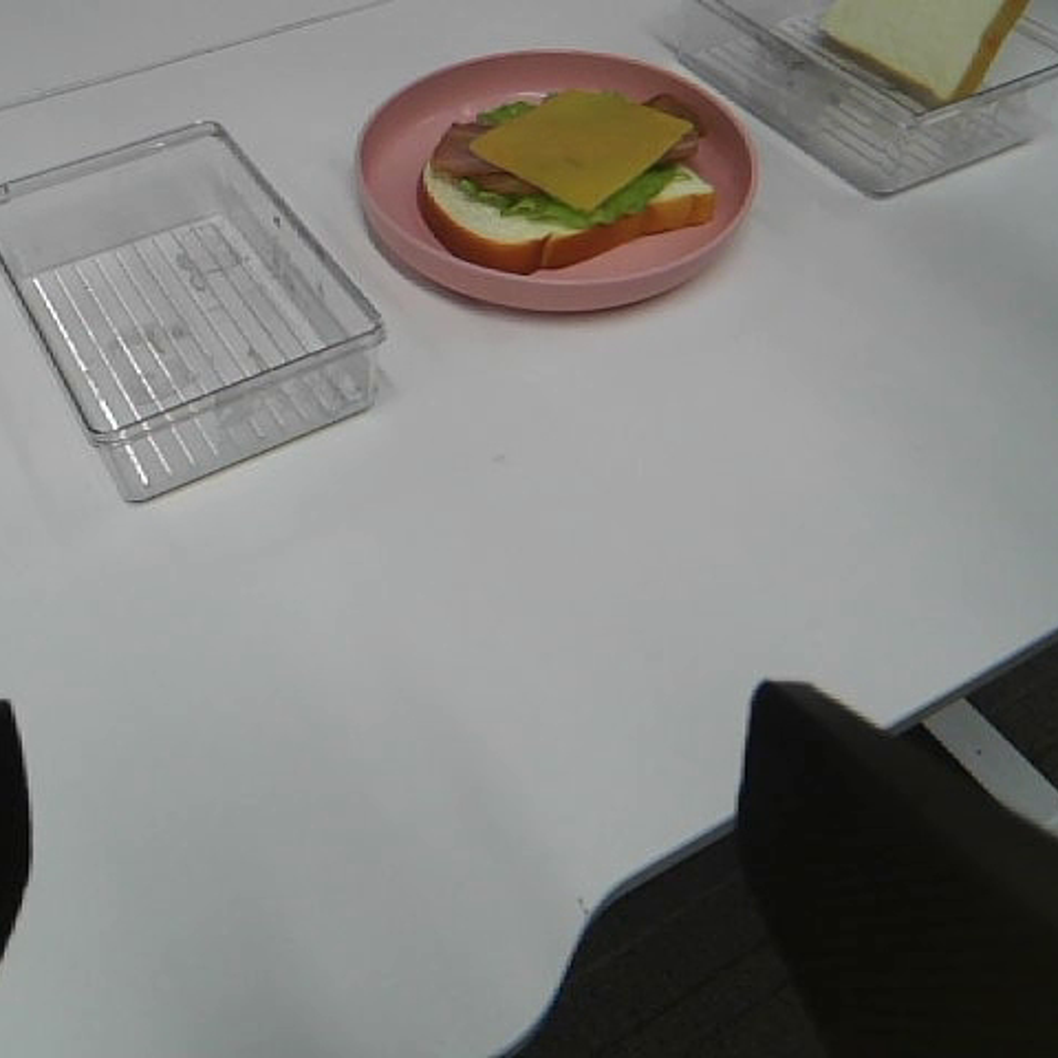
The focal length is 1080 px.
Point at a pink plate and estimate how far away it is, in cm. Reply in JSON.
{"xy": [404, 131], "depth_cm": 62.0}
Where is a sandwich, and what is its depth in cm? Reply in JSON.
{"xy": [549, 181], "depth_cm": 55.2}
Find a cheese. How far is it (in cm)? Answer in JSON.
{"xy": [580, 144], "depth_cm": 56.7}
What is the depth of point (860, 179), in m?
0.598
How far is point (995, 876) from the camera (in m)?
0.079
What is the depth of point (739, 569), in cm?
43.5
